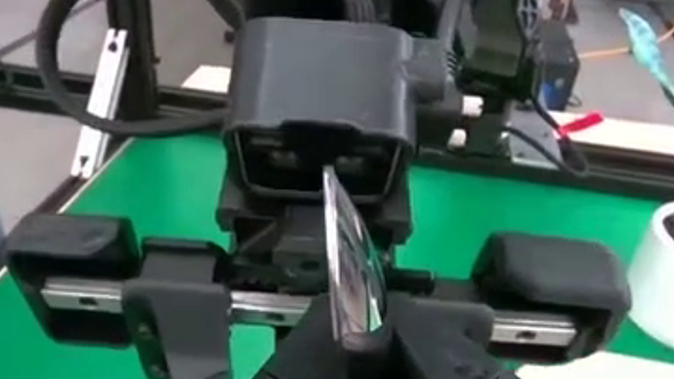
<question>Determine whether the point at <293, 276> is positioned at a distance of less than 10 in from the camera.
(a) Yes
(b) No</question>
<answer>a</answer>
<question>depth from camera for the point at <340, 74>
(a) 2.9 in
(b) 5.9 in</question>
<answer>b</answer>
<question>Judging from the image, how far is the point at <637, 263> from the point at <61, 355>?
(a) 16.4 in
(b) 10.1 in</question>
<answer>a</answer>
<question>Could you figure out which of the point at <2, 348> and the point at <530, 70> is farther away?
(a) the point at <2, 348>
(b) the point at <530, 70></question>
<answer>b</answer>
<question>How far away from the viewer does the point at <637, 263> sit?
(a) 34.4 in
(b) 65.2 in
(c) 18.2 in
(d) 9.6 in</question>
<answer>c</answer>
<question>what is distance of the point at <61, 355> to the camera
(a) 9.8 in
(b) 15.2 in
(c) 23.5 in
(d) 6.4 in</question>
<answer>b</answer>
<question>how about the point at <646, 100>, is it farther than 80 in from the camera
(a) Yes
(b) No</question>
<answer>a</answer>
